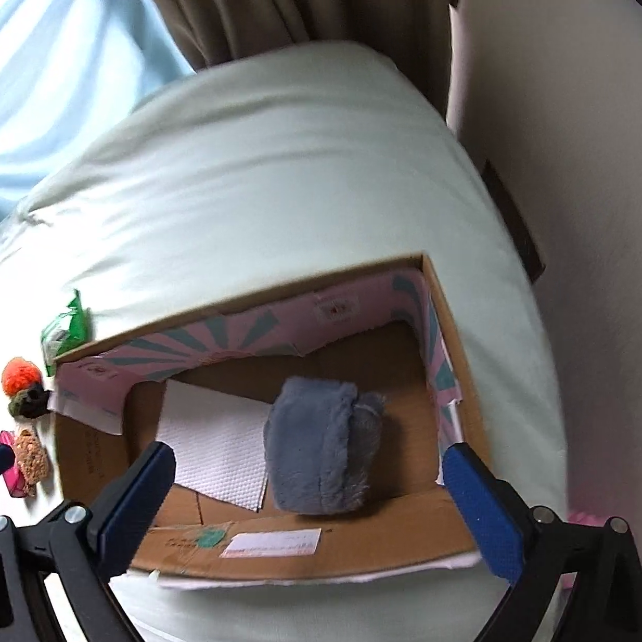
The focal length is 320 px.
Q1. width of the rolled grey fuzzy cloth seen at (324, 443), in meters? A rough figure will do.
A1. 0.07 meters

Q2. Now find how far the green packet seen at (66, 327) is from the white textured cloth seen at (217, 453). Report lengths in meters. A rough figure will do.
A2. 0.24 meters

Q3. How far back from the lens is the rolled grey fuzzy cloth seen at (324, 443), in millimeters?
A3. 179 millimeters

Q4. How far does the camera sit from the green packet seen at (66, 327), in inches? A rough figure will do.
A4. 11 inches

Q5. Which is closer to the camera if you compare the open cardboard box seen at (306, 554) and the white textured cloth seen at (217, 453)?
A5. the open cardboard box

